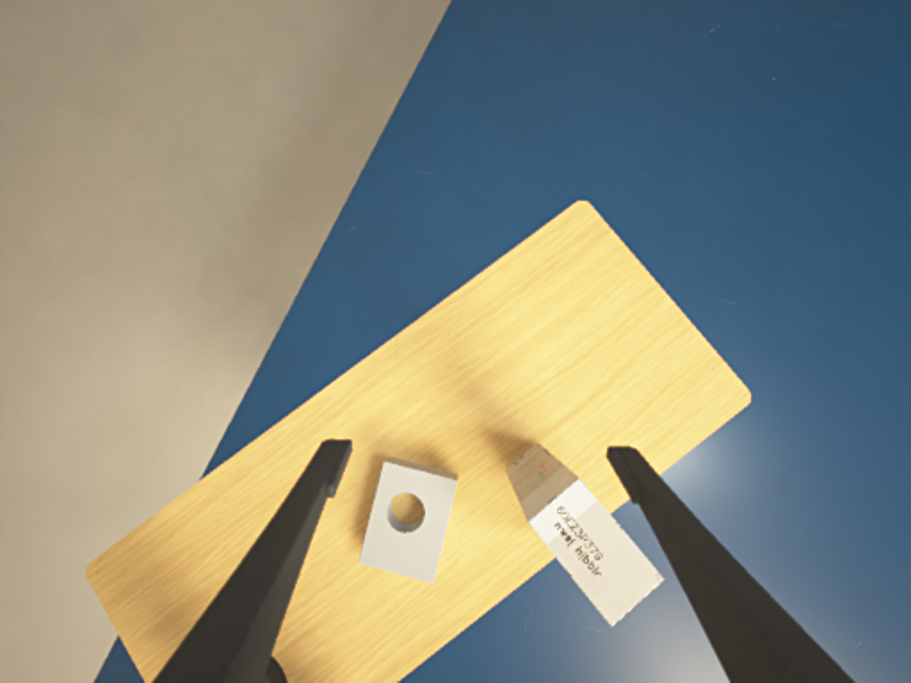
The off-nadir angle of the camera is 7°.
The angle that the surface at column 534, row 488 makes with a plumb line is 0°.
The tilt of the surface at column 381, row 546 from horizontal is 0°.
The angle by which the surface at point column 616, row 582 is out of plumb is 90°.
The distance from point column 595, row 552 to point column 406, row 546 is 17 centimeters.
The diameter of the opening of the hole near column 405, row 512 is 3 centimeters.
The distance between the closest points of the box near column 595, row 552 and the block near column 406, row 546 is 4 centimeters.
